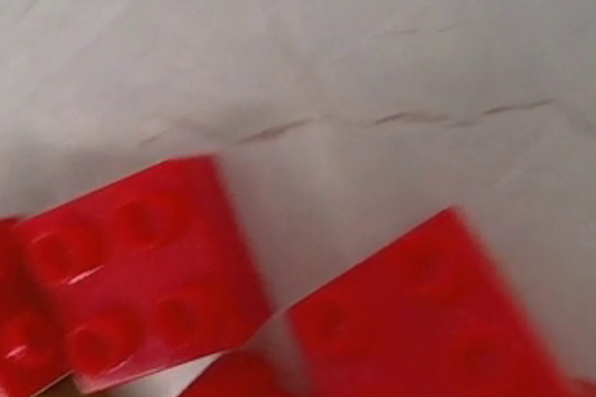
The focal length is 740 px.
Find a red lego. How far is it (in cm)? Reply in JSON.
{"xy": [145, 271], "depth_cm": 11.9}
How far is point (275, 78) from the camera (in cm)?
12.8
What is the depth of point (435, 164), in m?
0.123
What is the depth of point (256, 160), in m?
0.131
